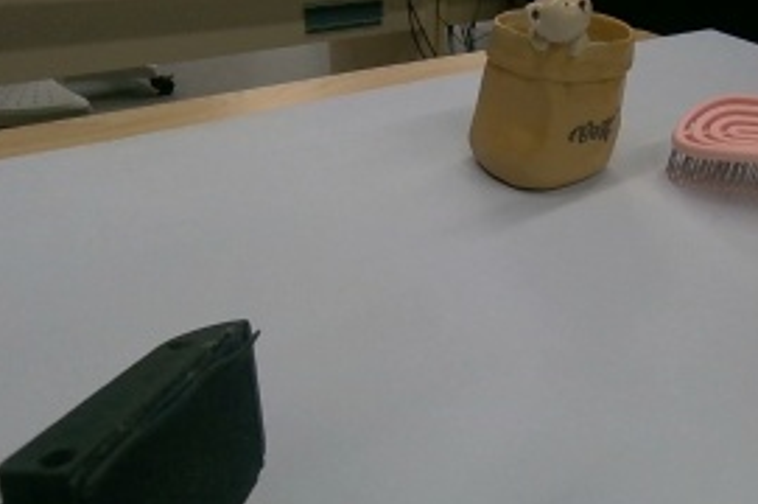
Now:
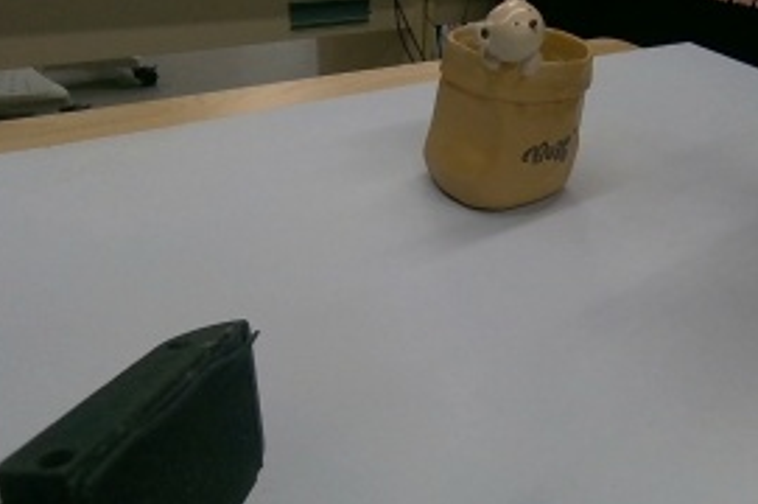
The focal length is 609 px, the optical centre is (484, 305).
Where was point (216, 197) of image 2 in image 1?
[271, 184]
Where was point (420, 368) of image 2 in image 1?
[487, 337]
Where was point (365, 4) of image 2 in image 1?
[378, 6]
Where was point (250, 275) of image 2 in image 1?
[312, 255]
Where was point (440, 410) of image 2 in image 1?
[510, 375]
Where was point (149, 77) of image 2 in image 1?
[166, 85]
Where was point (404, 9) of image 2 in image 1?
[417, 11]
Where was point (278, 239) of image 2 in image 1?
[335, 221]
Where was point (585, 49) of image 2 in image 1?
[627, 30]
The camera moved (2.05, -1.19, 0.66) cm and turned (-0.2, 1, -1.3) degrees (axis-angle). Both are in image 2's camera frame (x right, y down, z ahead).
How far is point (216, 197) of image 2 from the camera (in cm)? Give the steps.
Same point in image 1: (271, 184)
Lens distortion: small
Without the rotation = (271, 184) rotated by (0.2, -1, 1.3) degrees = (262, 176)
Disparity in x = 262 - 216 = 46 px
Pixels from centre = 262 - 484 = -222 px
Depth = (focal length * move right - pixels from centre * move ahead) / disparity = (609 * 2.05 - (-222) * 0.66) / 46 = (1248.45 - (-146.52)) / 46 = 1394.97 / 46 = 30.3 cm
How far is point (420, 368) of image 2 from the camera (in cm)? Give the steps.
Same point in image 1: (487, 337)
Lens distortion: small
Without the rotation = (487, 337) rotated by (0.2, -1, 1.3) degrees = (476, 335)
Disparity in x = 476 - 420 = 56 px
Pixels from centre = 476 - 484 = -8 px
Depth = (focal length * move right - pixels from centre * move ahead) / disparity = (609 * 2.05 - (-8) * 0.66) / 56 = (1248.45 - (-5.28)) / 56 = 1253.73 / 56 = 22.4 cm
